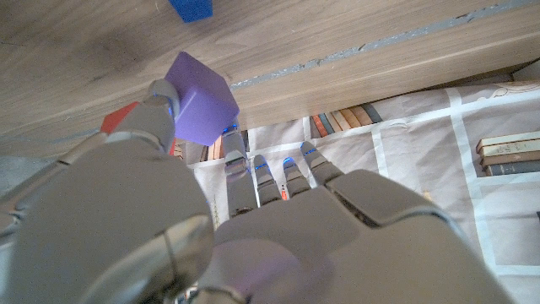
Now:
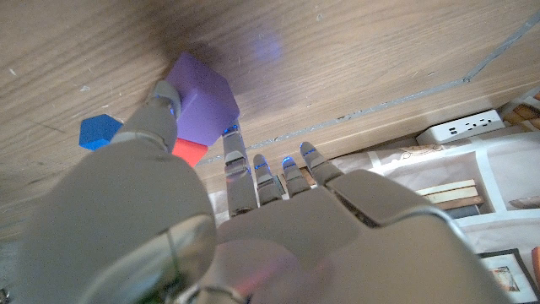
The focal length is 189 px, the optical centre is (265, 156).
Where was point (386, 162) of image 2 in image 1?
[469, 100]
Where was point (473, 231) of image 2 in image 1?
out of view
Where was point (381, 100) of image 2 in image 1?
out of view
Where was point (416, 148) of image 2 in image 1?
[518, 83]
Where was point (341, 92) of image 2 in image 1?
out of view
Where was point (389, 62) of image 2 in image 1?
out of view
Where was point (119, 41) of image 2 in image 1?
out of view
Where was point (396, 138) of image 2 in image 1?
[489, 72]
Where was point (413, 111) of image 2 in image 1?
out of view
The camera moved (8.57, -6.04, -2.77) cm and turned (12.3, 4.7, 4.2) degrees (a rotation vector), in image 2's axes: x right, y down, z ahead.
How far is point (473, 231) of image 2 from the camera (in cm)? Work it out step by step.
Same point in image 1: out of view, so can't triangulate
Depth ≈ 40.9 cm
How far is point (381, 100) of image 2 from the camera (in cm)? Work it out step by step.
Same point in image 1: out of view, so can't triangulate
Depth ≈ 27.9 cm
